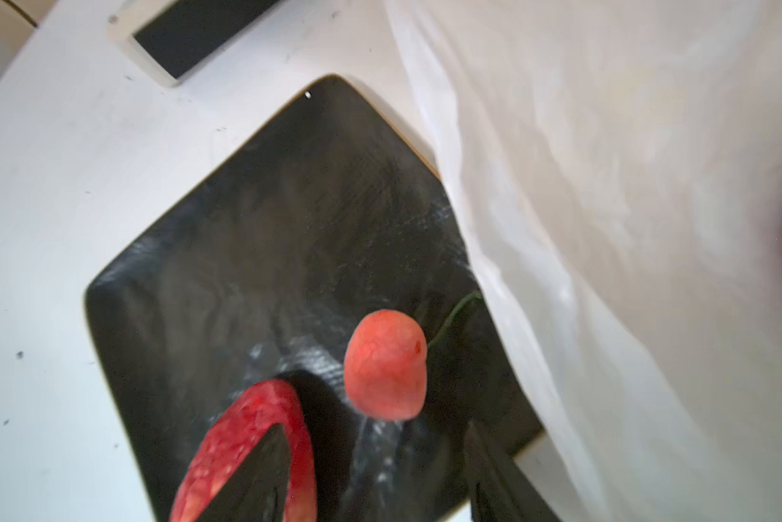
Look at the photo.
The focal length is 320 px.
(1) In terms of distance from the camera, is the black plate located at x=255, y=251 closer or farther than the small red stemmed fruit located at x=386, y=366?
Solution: farther
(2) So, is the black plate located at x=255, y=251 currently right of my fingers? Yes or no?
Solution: no
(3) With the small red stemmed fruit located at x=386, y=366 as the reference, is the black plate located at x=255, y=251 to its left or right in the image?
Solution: left
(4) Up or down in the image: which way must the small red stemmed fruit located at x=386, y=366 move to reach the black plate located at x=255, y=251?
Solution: up
